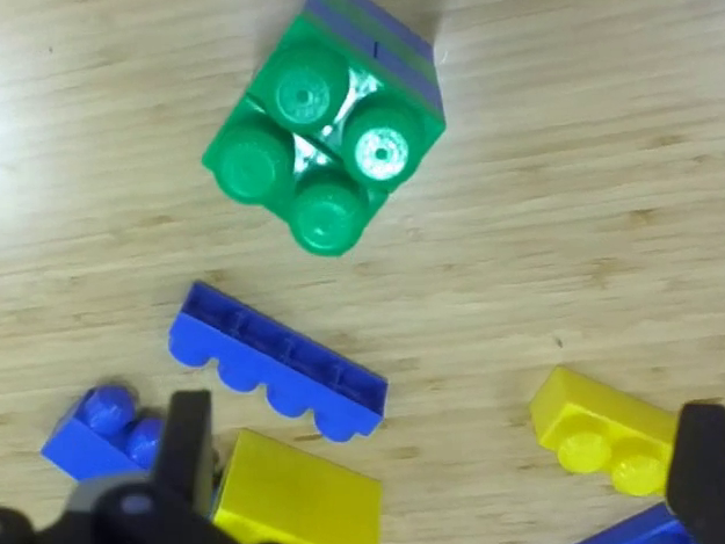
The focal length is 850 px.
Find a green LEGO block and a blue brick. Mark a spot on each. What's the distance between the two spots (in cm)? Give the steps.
Green LEGO block: pixel (327, 136), depth ~ 29.1 cm
Blue brick: pixel (101, 443), depth ~ 50.4 cm
Difference in the image plane ~ 18.4 cm
Depth difference = 50.4 - 29.1 = 21.3 cm
Total distance = sqrt(difference in the image plane**2 + depth difference**2) = sqrt(18.4**2 + 21.3**2) = 28.1 cm
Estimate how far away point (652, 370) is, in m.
0.479
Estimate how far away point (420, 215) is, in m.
0.450
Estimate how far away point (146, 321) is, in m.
0.498
